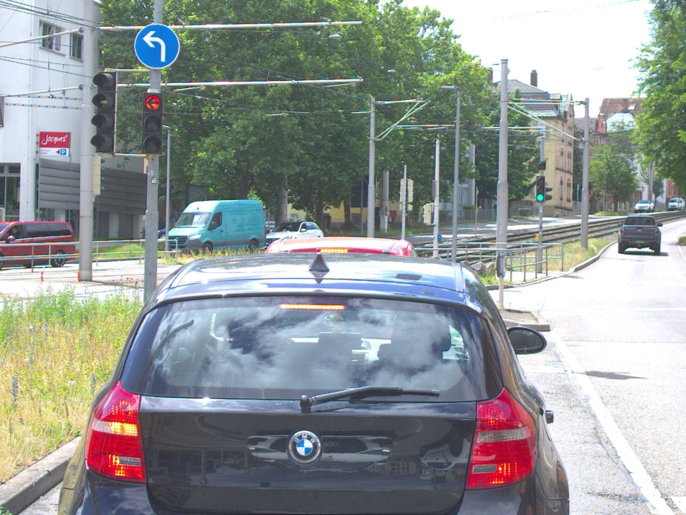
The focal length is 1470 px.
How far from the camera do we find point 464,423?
4.47m

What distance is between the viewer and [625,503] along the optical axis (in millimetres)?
8527

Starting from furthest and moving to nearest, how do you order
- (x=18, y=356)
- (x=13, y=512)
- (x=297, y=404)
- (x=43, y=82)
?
(x=43, y=82) > (x=18, y=356) > (x=13, y=512) > (x=297, y=404)

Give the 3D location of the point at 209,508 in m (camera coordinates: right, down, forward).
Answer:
(-0.41, 0.76, 4.47)

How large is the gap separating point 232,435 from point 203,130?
73517 mm

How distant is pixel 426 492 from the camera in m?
4.42

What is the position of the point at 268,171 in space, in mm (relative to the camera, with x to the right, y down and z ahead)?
(-3779, -4283, 74130)

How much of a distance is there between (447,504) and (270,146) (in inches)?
2651

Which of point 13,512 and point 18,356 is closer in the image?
point 13,512

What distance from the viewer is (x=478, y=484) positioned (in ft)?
14.4

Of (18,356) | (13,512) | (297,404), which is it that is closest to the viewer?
(297,404)

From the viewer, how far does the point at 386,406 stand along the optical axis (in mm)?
4445

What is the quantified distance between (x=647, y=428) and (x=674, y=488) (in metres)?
2.81

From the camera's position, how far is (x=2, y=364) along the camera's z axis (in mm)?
13484

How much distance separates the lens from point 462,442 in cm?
451

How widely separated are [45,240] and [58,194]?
500 inches

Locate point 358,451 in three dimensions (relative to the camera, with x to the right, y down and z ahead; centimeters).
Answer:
(5, 57, 437)

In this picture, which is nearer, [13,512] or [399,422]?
[399,422]

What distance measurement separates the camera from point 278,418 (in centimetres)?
433

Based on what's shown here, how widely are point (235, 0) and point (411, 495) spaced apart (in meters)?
70.8

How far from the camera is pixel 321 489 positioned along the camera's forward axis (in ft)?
14.2

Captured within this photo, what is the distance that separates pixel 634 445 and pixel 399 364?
630cm

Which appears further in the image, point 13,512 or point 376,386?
point 13,512
